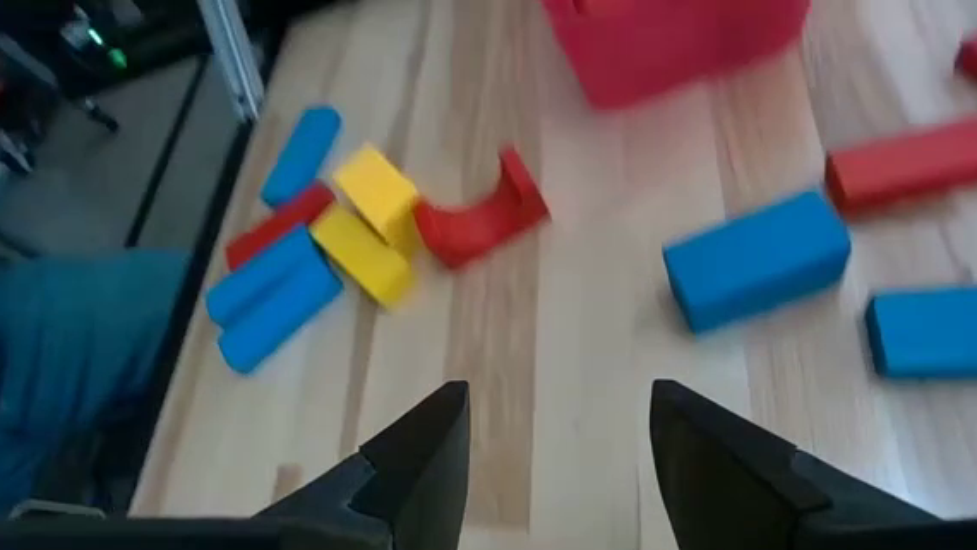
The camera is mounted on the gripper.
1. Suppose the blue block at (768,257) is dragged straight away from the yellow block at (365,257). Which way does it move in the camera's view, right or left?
Right.
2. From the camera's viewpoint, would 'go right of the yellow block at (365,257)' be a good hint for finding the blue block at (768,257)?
Yes.
